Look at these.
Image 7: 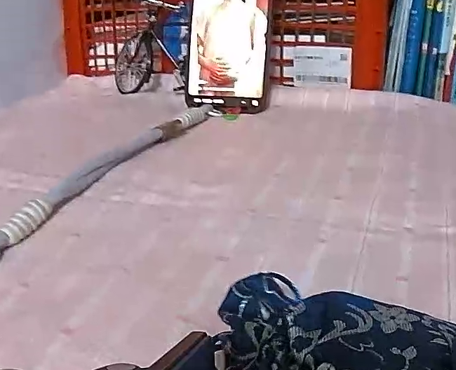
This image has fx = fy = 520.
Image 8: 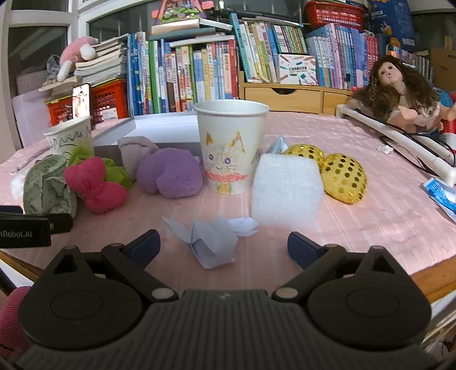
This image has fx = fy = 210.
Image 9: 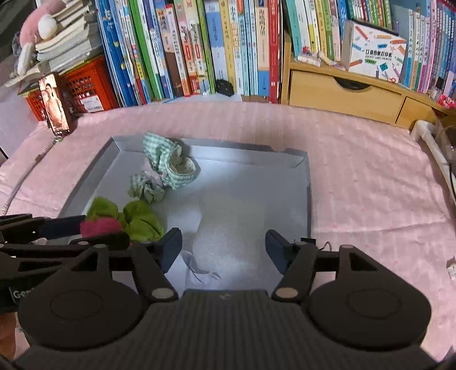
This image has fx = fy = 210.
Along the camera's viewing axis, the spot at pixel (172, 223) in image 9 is 9 inches out.
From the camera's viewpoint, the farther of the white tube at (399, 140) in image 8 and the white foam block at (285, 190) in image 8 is the white tube.
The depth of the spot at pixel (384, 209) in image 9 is 9 inches.
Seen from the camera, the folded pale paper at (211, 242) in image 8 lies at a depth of 5 inches.
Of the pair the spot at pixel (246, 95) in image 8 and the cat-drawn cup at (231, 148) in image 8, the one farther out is the spot at pixel (246, 95) in image 8.
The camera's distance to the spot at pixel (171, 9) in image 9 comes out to 11 inches.
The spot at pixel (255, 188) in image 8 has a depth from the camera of 6 inches.
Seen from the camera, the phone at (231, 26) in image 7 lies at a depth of 18 inches.
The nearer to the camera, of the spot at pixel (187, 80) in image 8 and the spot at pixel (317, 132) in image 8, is the spot at pixel (317, 132) in image 8.
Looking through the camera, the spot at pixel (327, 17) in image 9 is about 11 inches away.
